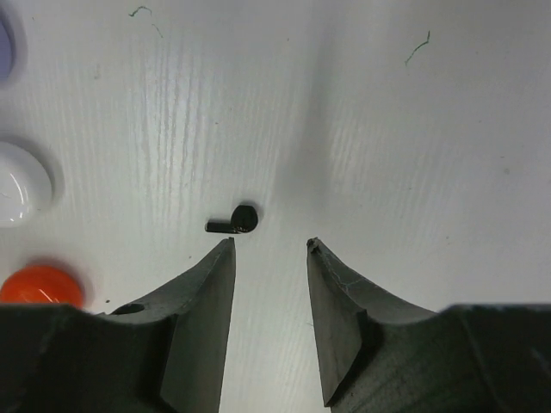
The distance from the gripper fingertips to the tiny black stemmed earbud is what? about 4.9 cm
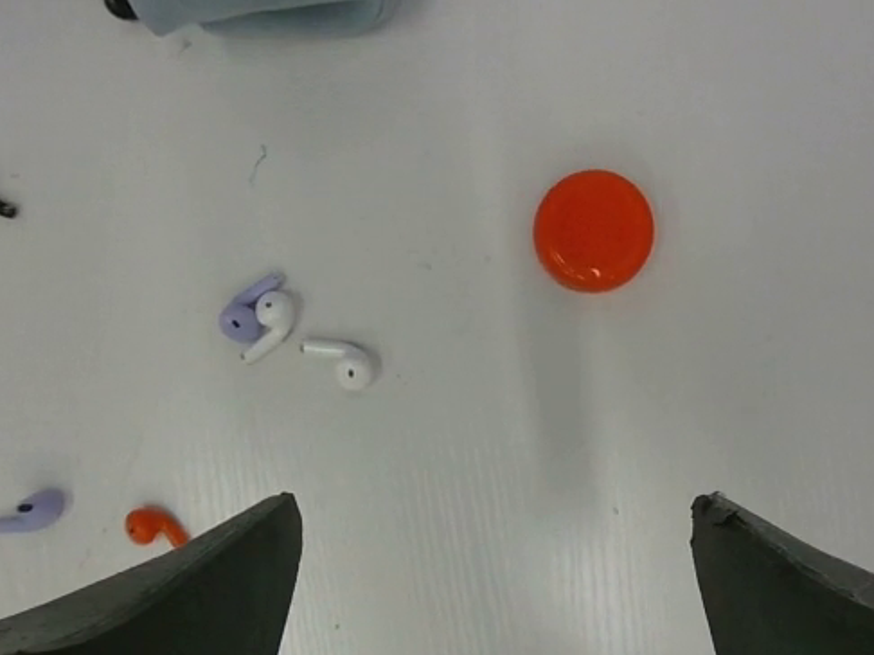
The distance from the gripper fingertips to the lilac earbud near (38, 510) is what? about 23.9 cm
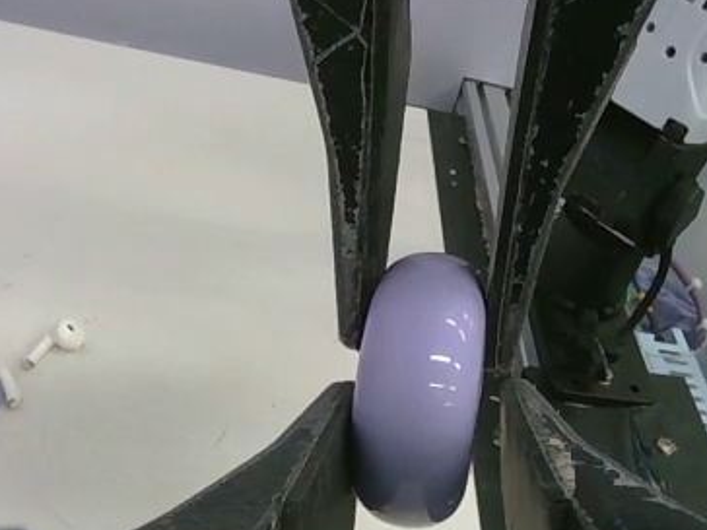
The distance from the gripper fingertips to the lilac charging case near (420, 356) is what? about 3.1 cm
